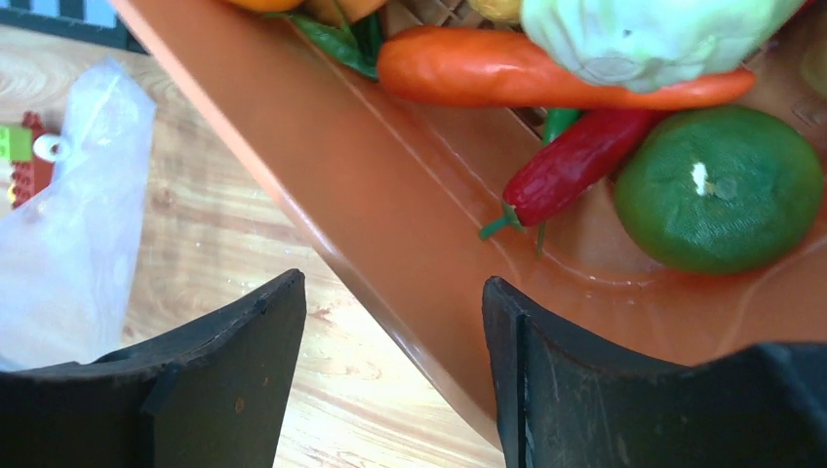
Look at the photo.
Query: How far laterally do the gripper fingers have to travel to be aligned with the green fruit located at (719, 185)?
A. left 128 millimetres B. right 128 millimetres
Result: B
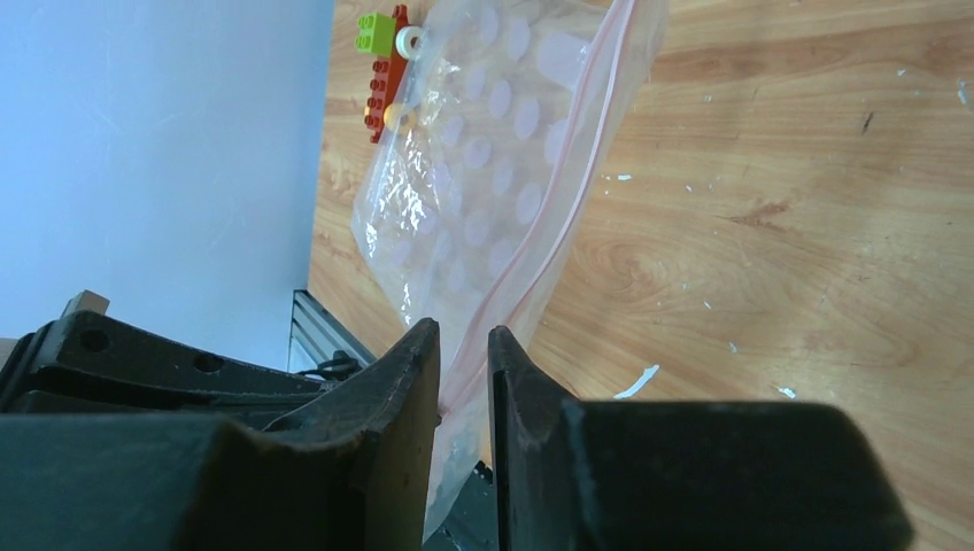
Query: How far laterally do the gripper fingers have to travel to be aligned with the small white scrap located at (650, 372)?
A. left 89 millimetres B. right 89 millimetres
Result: B
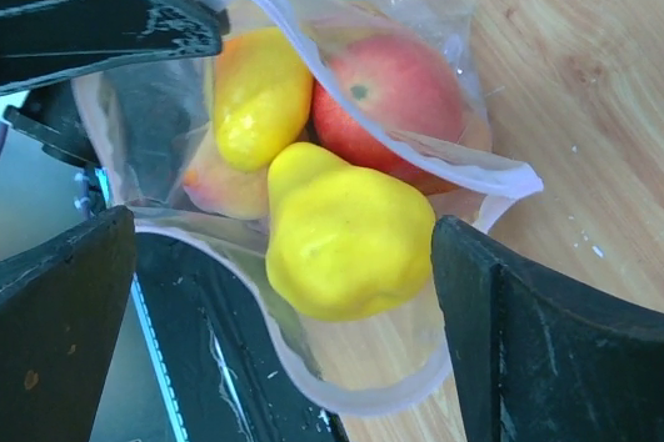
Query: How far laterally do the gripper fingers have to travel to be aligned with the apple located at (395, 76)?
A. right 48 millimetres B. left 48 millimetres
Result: A
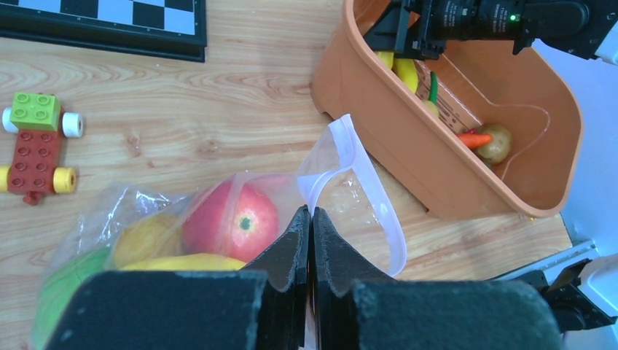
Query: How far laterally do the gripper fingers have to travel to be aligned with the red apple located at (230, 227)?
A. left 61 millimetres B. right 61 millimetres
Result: A
